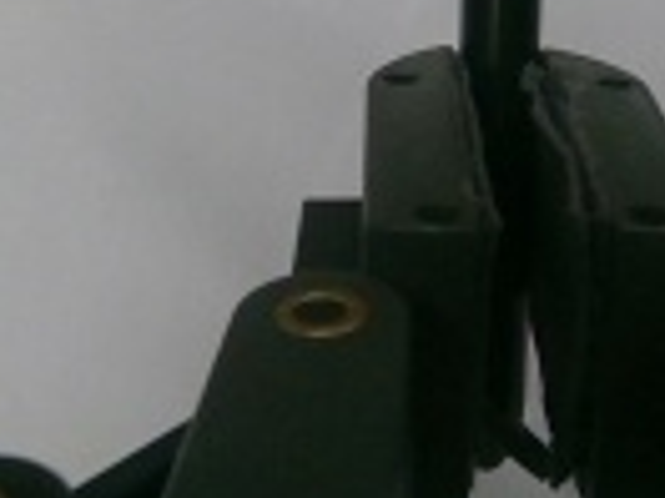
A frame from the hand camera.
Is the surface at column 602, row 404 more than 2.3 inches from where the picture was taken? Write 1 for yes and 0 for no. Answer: 1
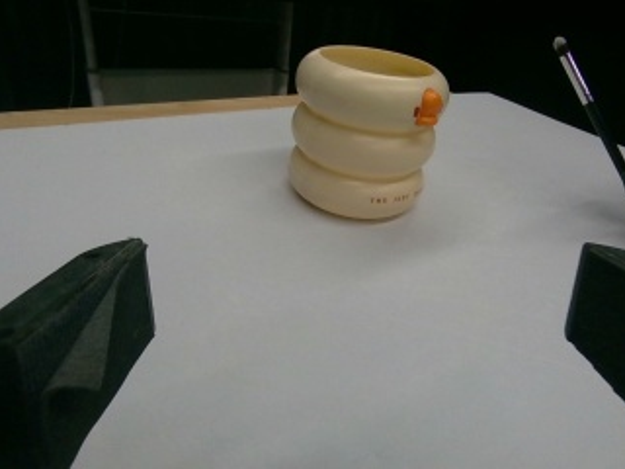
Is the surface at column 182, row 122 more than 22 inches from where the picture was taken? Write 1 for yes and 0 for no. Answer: 0
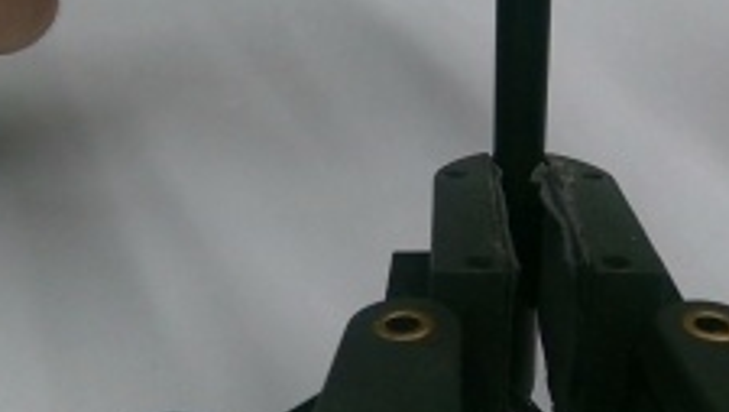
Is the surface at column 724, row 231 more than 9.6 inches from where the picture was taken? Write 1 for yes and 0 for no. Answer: 0
